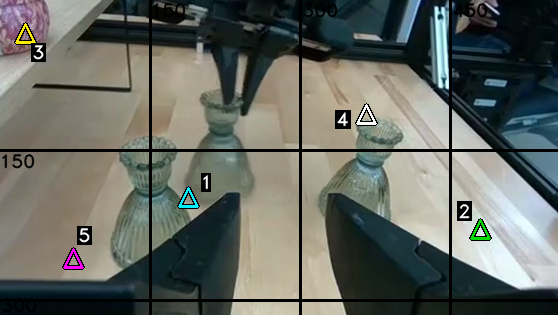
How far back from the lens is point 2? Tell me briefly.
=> Along the camera's viewing axis, point 2 is 380 mm out.
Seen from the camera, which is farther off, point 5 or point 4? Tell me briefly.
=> Seen from the camera, of point 5 and point 4 the further one is point 4.
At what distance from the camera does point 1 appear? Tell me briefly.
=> Point 1 has a depth from the camera of 356 mm.
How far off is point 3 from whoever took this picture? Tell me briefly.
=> From the viewpoint of this photo, point 3 is 220 mm away.
